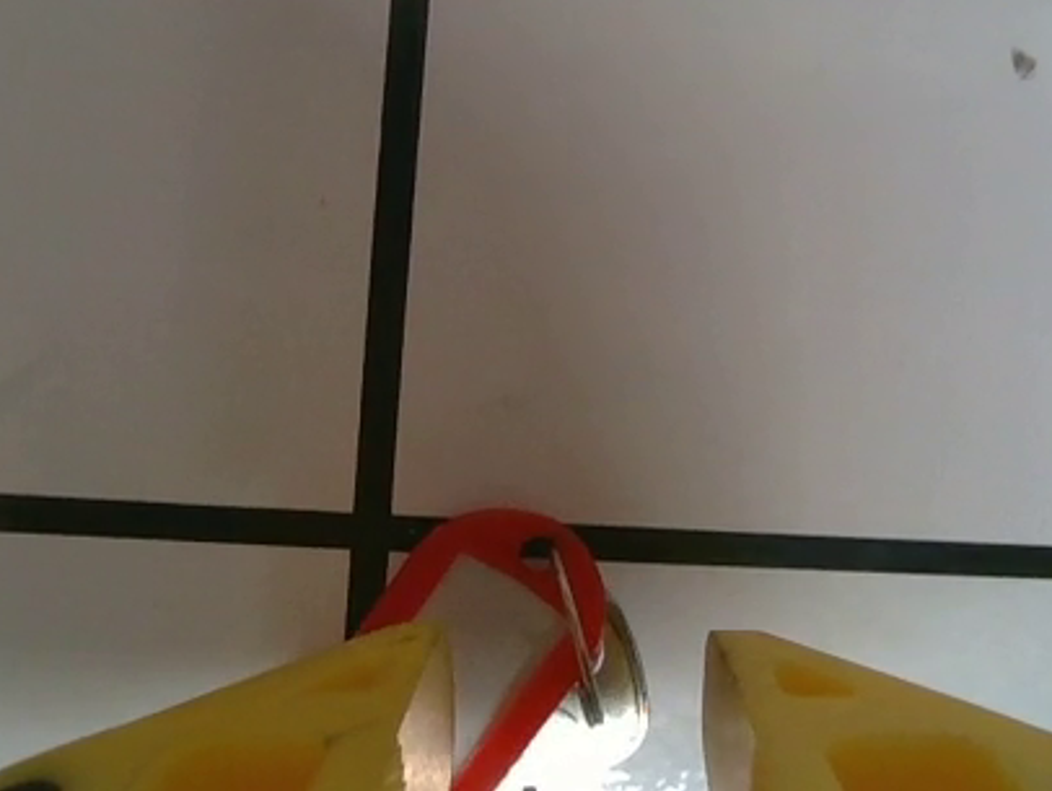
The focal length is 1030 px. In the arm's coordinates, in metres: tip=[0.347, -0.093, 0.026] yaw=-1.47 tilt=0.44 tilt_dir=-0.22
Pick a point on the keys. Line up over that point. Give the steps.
Keys: pixel (491, 675)
Spot straight below the gripper: (554, 617)
Gap right in the picture ~ -0.007 m
Gap up in the picture ~ -0.007 m
Picture right, in the arm's axes = (cos(yaw), sin(yaw)) = (cos(-1.47), sin(-1.47)) = (0.101, -0.995)
Picture up, in the arm's axes = (-sin(yaw), cos(yaw)) = (0.995, 0.101)
Move = gap right * picture right + gap up * picture up = -0.007 * (0.101, -0.995) + (-0.007) * (0.995, 0.101) = (-0.008, 0.006) m
Goal = tip + move = (0.347, -0.093) + (-0.008, 0.006) = (0.339, -0.087) m
Length of the move = sqrt((-0.008)**2 + 0.006**2) = 0.010 m
Already lined up (within 0.02 m)? 0.010 < 0.02, so yes
